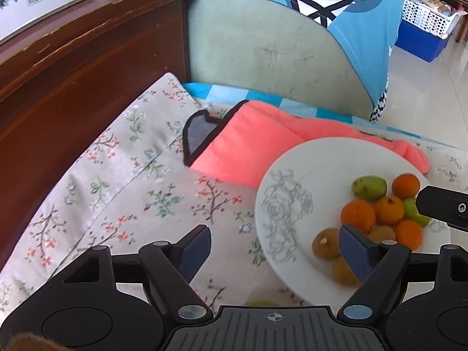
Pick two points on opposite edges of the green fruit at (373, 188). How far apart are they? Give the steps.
Actual size ~ 3.6 cm
Endpoints: (351, 188), (387, 188)
Apparent size = 387 - 351 = 36 px
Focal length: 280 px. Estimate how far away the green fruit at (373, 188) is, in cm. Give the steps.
Distance from the camera = focal length * actual size / apparent size = 280 * 3.6 / 36 = 28.0 cm
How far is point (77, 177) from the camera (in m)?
0.24
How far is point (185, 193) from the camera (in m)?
0.28
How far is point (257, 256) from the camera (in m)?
0.24
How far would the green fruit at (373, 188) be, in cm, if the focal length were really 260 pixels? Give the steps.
Distance from the camera = focal length * actual size / apparent size = 260 * 3.6 / 36 = 26.0 cm
